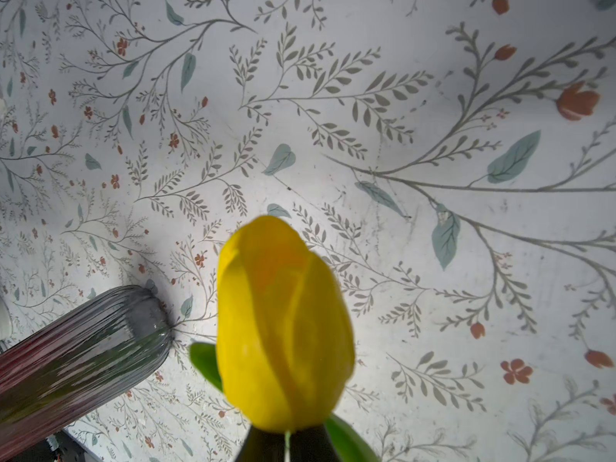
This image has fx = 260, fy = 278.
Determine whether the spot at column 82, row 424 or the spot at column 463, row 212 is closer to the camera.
Should be the spot at column 463, row 212.
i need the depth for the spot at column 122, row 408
Close to 14.8 inches.
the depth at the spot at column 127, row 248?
Somewhere near 11.5 inches.
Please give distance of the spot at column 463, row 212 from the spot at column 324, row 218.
I'd say 3.5 inches.
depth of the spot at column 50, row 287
It's about 15.4 inches away.
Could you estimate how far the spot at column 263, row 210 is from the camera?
About 8.5 inches from the camera.
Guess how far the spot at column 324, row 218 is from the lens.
The camera is 7.7 inches from the spot at column 324, row 218.
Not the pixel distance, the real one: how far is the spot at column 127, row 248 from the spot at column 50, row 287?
They're about 9.1 inches apart.
